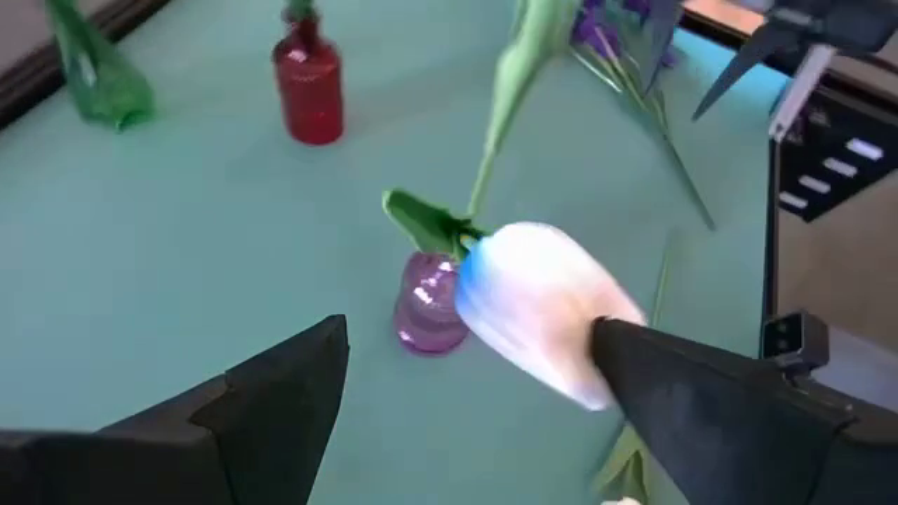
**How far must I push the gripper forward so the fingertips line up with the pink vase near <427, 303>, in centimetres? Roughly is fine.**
18 centimetres

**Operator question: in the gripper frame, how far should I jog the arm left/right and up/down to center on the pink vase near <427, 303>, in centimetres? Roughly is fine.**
Left: 3 centimetres, down: 8 centimetres

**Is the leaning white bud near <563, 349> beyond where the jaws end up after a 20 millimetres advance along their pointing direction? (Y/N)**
N

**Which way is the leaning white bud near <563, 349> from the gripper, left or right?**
Right

